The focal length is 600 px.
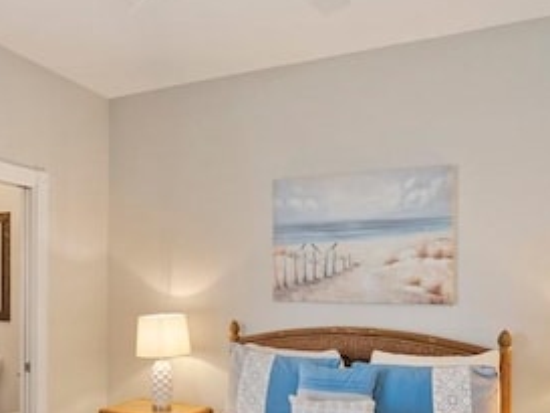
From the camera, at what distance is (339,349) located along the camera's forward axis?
11.4 feet

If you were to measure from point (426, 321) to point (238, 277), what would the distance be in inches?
44.4

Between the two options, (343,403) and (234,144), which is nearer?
(343,403)

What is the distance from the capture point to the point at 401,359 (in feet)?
10.5

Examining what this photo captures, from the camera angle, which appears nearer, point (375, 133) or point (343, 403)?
point (343, 403)

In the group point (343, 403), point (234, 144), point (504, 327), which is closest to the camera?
point (343, 403)

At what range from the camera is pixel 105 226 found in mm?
4169

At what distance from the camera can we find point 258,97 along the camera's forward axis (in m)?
3.94

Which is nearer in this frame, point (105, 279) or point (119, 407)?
point (119, 407)

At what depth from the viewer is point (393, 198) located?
357cm

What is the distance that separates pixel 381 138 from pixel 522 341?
52.0 inches

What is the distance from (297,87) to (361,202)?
829mm

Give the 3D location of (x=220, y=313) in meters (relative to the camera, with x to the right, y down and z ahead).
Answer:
(-0.36, 0.69, 3.82)

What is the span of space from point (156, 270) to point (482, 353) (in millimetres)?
2030

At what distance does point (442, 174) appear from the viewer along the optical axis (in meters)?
3.52

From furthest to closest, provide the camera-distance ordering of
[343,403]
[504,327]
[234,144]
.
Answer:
[234,144] → [504,327] → [343,403]

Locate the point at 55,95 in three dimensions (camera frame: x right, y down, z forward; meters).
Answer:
(-1.41, -0.71, 3.75)

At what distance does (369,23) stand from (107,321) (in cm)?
250

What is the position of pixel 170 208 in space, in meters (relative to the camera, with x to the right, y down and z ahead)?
(-0.72, 0.02, 4.03)

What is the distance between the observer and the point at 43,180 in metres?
3.54

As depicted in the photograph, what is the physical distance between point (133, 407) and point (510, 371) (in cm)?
211

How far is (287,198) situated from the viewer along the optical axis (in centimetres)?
377

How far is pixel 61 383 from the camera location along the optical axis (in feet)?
11.8
